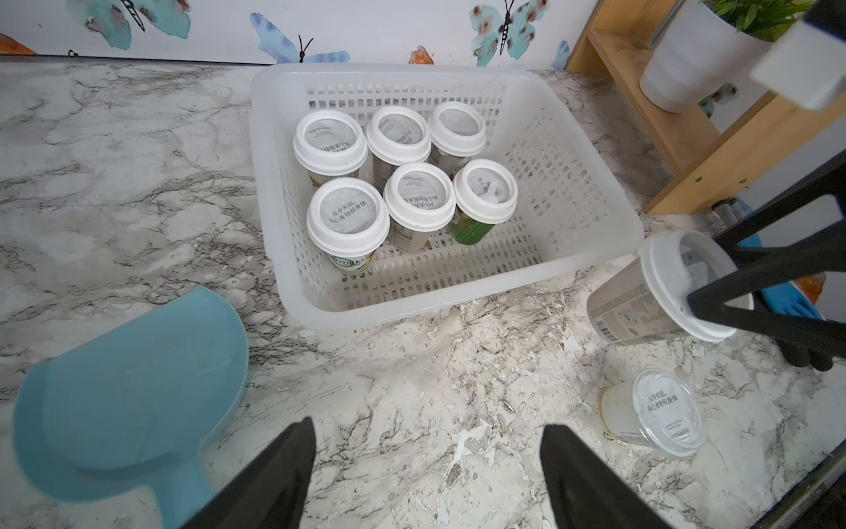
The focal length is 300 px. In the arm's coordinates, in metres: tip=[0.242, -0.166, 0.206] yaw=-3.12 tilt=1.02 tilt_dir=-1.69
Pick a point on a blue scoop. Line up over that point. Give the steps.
Blue scoop: pixel (121, 408)
Going straight down, the gripper lands at: (377, 449)
Gap right in the picture ~ -0.202 m
Gap up in the picture ~ 0.024 m
Picture right, in the arm's axes = (cos(yaw), sin(yaw)) = (cos(-3.12), sin(-3.12)) = (-1.000, -0.022)
Picture up, in the arm's axes = (-sin(yaw), cos(yaw)) = (0.022, -1.000)
Move = gap right * picture right + gap up * picture up = -0.202 * (-1.000, -0.022) + 0.024 * (0.022, -1.000) = (0.203, -0.020) m
Goal = tip + move = (0.242, -0.166) + (0.203, -0.020) = (0.445, -0.186) m
Distance to move = sqrt(0.203**2 + (-0.020)**2) = 0.204 m
Lined up before the move (within 0.02 m)? 0.204 >= 0.02, so no
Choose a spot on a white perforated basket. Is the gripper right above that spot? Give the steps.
White perforated basket: pixel (574, 225)
Going straight down, the gripper lands at: (377, 449)
Gap right in the picture ~ 0.201 m
Gap up in the picture ~ 0.209 m
Picture right, in the arm's axes = (cos(yaw), sin(yaw)) = (cos(-3.12), sin(-3.12)) = (-1.000, -0.022)
Picture up, in the arm's axes = (-sin(yaw), cos(yaw)) = (0.022, -1.000)
Move = gap right * picture right + gap up * picture up = 0.201 * (-1.000, -0.022) + 0.209 * (0.022, -1.000) = (-0.196, -0.213) m
Goal = tip + move = (0.242, -0.166) + (-0.196, -0.213) = (0.046, -0.379) m
Distance to move = sqrt((-0.196)**2 + (-0.213)**2) = 0.289 m
Lined up (within 0.02 m)? 0.289 >= 0.02, so no
